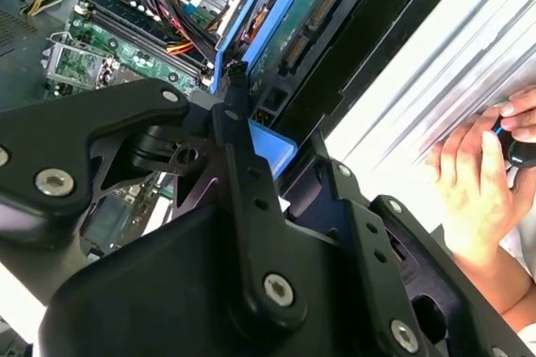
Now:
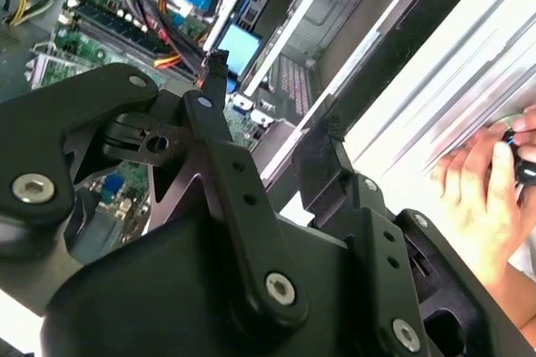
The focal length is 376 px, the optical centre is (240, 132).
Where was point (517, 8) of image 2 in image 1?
[508, 0]
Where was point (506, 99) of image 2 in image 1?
[498, 86]
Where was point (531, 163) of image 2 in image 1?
[525, 144]
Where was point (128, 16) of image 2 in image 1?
[140, 7]
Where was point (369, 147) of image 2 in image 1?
[369, 133]
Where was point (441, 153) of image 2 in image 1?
[436, 139]
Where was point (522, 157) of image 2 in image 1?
[515, 140]
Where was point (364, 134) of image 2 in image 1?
[363, 120]
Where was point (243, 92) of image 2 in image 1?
hidden
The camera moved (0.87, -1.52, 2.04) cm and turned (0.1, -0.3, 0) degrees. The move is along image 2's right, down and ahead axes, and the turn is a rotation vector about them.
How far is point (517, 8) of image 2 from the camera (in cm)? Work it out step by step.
Same point in image 1: (508, 0)
Lens distortion: small
Corrected for the turn = (508, 0) rotated by (-0.1, 0.3, 0) degrees = (511, 0)
Parallax in y = 0 - 8 = -8 px, too small to triangulate
Depth by eye ≈ 34.5 cm
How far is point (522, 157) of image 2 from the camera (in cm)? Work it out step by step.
Same point in image 1: (515, 140)
Lens distortion: small
Corrected for the turn = (515, 140) rotated by (-0.1, 0.3, 0) degrees = (518, 141)
Parallax in y = 141 - 157 = -16 px
Pixels from centre = 141 - 132 = 9 px
Depth = (focal length × move down - pixels from centre × move ahead) / parallax = (376 × (-1.52) - 9 × 2.04) / (-16) = (-571.52 - 18.36) / (-16) = -589.88 / (-16) = 36.9 cm
